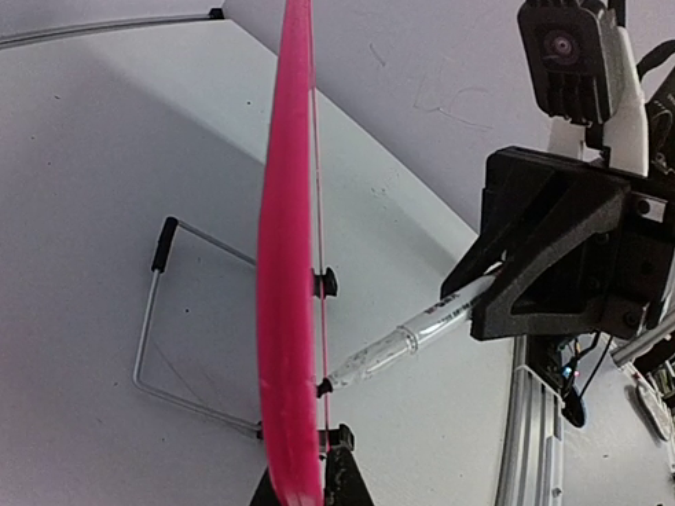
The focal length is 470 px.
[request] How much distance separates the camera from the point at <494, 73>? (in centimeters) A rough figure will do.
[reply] 70 cm.
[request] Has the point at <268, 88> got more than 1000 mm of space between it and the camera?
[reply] No.
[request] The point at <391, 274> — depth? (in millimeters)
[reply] 556 mm.
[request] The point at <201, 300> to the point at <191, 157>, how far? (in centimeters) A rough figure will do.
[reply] 18 cm.
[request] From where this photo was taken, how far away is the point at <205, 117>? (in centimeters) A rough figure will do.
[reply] 53 cm.
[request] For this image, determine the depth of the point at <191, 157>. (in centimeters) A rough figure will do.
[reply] 47 cm.
